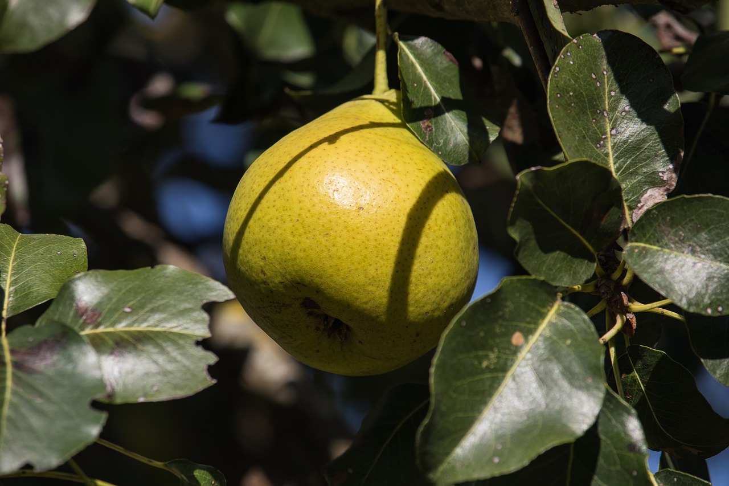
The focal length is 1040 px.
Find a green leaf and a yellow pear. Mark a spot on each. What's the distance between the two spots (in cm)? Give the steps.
Green leaf: at (510, 384), depth ≈ 27.5 cm
Yellow pear: at (352, 241), depth ≈ 30.6 cm
Difference across the image ≈ 5.7 cm
Depth difference = 30.6 - 27.5 = 3.1 cm
Straight-line distance = sqrt(difference across the image^2 + depth difference^2) = sqrt(5.7^2 + 3.1^2) = 6.5 cm
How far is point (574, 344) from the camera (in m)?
0.278
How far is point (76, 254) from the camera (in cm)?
32.3
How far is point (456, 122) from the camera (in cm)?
35.0
